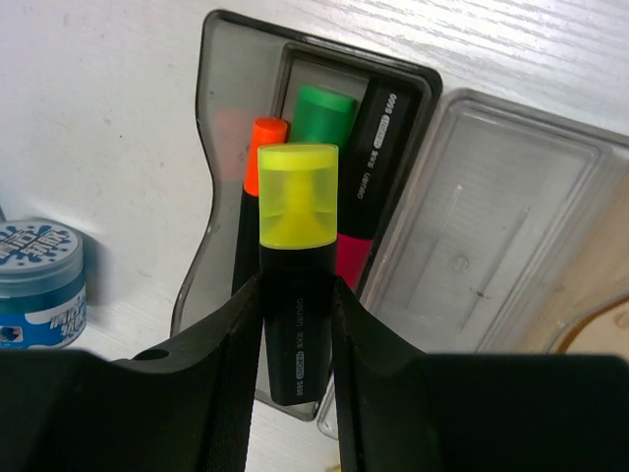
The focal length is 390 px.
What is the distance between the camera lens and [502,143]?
17.1 cm

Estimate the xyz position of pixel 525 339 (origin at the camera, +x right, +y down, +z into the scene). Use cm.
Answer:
(11.3, 5.2, 20.4)

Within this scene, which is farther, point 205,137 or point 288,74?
point 205,137

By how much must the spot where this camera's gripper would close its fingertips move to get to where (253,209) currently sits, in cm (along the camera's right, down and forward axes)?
(-2.4, -3.2, 3.9)

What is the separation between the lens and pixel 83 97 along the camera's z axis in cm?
22.4

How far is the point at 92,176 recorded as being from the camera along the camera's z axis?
0.246m

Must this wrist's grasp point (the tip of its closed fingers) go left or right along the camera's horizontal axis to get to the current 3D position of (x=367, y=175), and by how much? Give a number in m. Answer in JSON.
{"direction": "right", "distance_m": 0.030}

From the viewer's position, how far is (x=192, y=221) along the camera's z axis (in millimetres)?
237

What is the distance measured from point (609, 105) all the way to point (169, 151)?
0.215 m

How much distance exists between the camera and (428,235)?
7.77 inches

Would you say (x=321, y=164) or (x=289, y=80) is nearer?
(x=321, y=164)

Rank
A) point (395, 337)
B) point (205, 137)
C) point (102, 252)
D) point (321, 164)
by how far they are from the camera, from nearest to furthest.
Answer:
point (395, 337) < point (321, 164) < point (205, 137) < point (102, 252)

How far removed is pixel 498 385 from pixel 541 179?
0.170m

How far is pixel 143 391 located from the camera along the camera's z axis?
4.6 cm

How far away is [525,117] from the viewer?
0.165 meters

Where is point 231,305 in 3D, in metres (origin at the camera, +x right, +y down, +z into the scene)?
(-0.024, 0.019, 0.113)

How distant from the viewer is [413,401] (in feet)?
0.117

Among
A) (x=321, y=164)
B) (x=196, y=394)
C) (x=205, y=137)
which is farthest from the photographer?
(x=205, y=137)

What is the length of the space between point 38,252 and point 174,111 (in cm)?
12.5

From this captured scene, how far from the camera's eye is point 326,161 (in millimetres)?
126

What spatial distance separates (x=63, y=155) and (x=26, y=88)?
0.141 ft

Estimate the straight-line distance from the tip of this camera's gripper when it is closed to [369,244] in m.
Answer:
0.057

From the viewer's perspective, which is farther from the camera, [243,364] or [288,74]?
[288,74]

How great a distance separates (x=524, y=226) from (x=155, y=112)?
20.3cm

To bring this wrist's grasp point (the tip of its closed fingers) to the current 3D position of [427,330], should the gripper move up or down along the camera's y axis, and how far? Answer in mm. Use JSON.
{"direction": "down", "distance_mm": 34}

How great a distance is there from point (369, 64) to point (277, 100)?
0.048 metres

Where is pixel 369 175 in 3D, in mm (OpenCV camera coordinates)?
(25, -30, 177)
